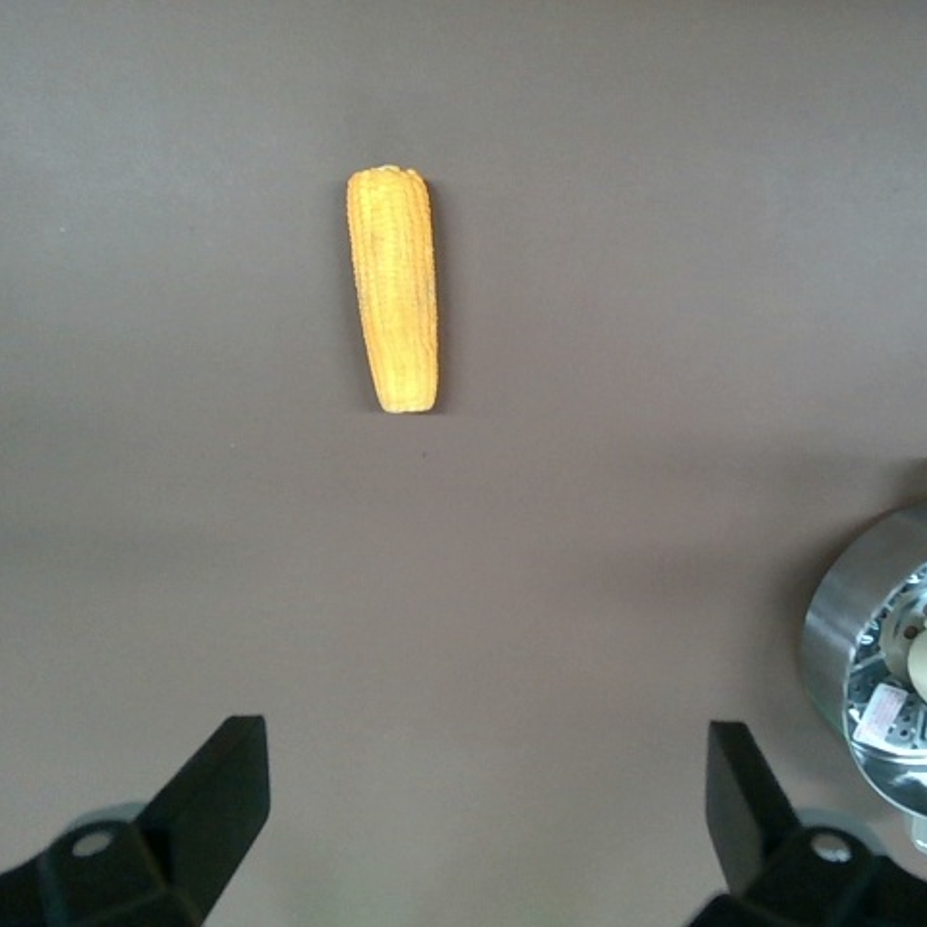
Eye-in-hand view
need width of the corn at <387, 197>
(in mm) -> 47 mm
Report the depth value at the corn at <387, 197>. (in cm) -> 45.4 cm
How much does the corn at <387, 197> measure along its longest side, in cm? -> 15.2 cm
